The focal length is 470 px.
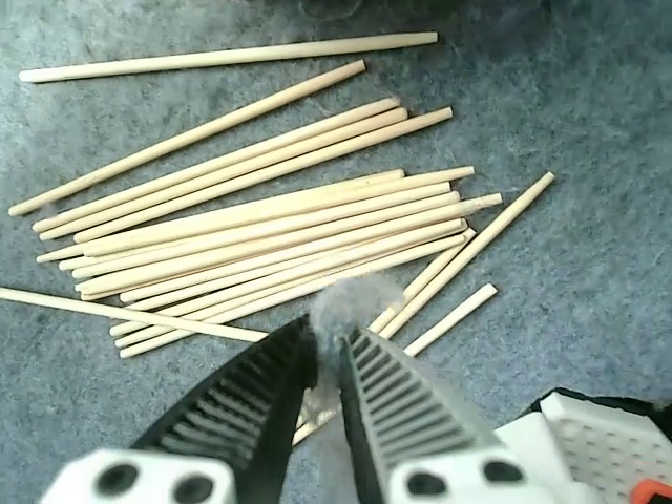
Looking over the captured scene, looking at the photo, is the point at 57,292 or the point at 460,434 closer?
the point at 460,434

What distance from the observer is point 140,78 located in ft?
0.73

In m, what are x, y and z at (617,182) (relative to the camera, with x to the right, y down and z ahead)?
(0.120, -0.030, 0.203)

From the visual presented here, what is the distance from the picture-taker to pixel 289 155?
0.22 m

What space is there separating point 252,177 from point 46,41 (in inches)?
4.62

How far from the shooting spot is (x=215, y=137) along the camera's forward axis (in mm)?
224

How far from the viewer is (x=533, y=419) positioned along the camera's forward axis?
0.697 feet

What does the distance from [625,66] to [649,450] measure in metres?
0.17

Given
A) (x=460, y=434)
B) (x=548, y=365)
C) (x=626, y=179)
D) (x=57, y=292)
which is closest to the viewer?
(x=460, y=434)

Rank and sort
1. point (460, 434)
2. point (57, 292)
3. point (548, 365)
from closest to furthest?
point (460, 434), point (548, 365), point (57, 292)

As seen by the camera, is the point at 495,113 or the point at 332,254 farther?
the point at 332,254

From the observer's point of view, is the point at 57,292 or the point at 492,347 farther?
the point at 57,292

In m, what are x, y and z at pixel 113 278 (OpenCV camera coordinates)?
(-0.114, 0.014, 0.244)

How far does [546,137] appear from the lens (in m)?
0.20

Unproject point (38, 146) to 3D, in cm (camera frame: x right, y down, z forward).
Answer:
(-14.9, -5.3, 23.9)

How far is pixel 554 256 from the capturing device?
0.707 ft

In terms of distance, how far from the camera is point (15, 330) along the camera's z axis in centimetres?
27.2

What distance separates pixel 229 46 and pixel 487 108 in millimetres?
116

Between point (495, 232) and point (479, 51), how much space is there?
7.7 cm

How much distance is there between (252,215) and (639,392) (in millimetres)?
201

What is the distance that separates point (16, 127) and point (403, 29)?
0.639 ft

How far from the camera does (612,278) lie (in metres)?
0.21

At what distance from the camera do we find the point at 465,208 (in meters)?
0.21
